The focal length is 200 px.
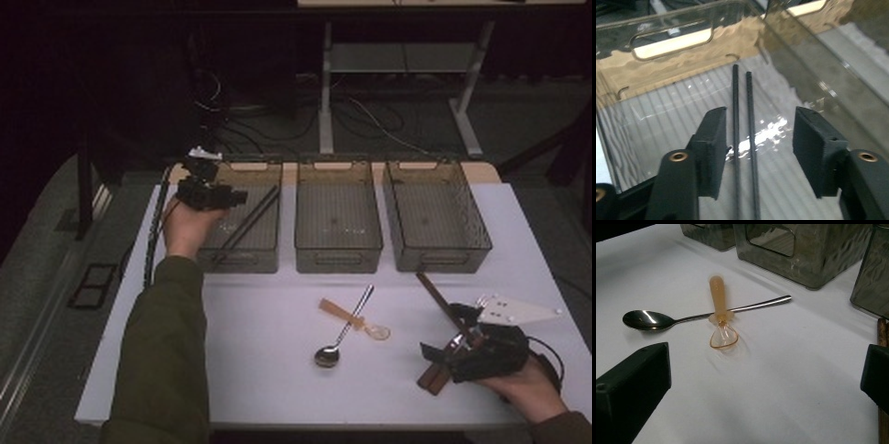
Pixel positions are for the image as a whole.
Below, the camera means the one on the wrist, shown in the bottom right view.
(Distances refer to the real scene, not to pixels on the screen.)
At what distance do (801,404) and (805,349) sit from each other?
0.052 m

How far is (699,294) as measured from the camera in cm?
26.2

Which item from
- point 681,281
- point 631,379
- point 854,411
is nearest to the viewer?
point 631,379

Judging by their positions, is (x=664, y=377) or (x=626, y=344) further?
(x=626, y=344)

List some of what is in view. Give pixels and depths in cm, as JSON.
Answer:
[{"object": "steel spoon", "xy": [689, 317], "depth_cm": 22.6}, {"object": "small orange plastic spoon", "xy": [720, 314], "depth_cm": 21.2}]

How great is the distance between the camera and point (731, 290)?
25.7cm

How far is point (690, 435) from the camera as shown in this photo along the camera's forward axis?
0.139 meters

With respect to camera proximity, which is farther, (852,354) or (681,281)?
(681,281)

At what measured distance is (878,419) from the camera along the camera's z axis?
0.426ft

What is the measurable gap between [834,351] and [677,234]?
0.416 m

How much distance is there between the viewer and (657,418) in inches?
5.92

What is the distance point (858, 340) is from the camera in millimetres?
176

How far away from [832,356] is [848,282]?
0.115m

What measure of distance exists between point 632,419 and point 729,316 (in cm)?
15.7

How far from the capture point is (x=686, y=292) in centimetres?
26.9

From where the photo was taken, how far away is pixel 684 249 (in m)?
0.374

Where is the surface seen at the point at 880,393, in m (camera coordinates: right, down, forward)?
(0.055, 0.024, 0.078)

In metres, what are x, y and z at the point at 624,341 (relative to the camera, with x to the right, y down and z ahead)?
(-0.128, 0.007, 0.218)
